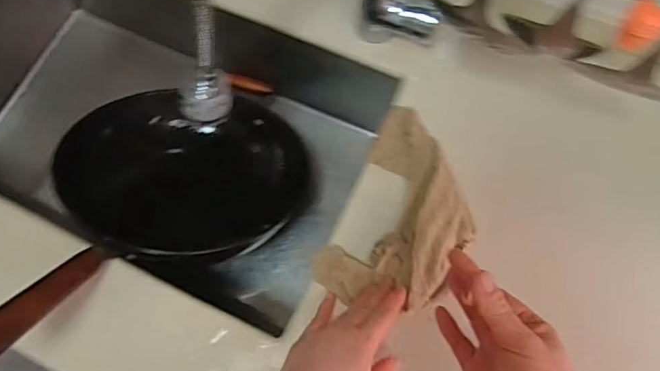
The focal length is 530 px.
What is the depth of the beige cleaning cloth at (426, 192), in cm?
55.8
